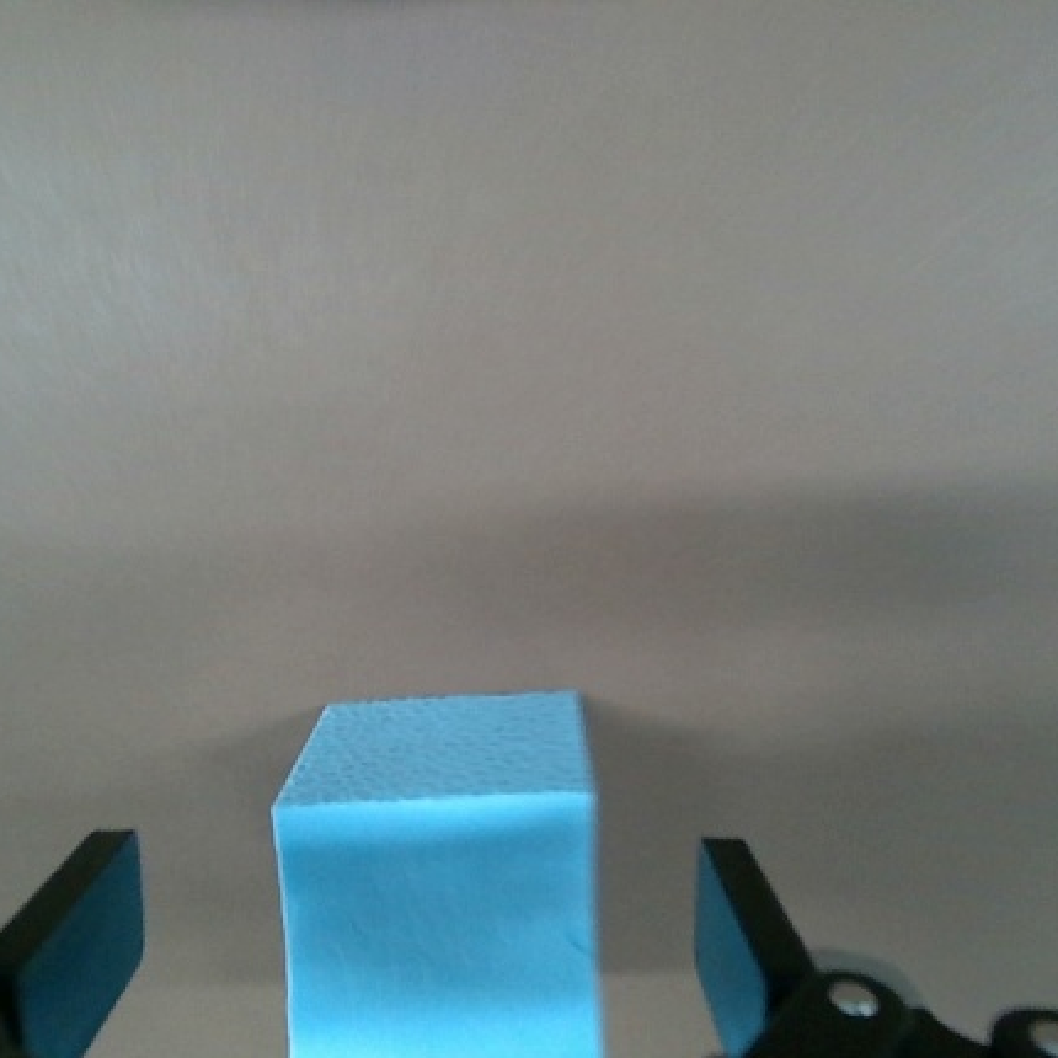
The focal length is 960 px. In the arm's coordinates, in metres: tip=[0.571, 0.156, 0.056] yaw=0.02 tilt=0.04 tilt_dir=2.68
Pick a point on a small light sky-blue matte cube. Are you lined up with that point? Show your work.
Small light sky-blue matte cube: pixel (439, 891)
Going straight down, the gripper lands at: (428, 859)
Offset right in the picture ≈ 0.002 m
Offset up in the picture ≈ -0.002 m
Picture right, in the arm's axes = (cos(yaw), sin(yaw)) = (cos(0.02), sin(0.02)) = (1.000, 0.020)
Picture up, in the arm's axes = (-sin(yaw), cos(yaw)) = (-0.020, 1.000)
Move = offset right × picture right + offset up × picture up = 0.002 × (1.000, 0.020) + (-0.002) × (-0.020, 1.000) = (0.002, -0.002) m
New position = tip + move = (0.571, 0.156) + (0.002, -0.002) = (0.573, 0.154) m
Distance to move = √(0.002² + (-0.002)²) = 0.003 m
Lined up (within 0.02 m)? 0.003 < 0.02, so yes
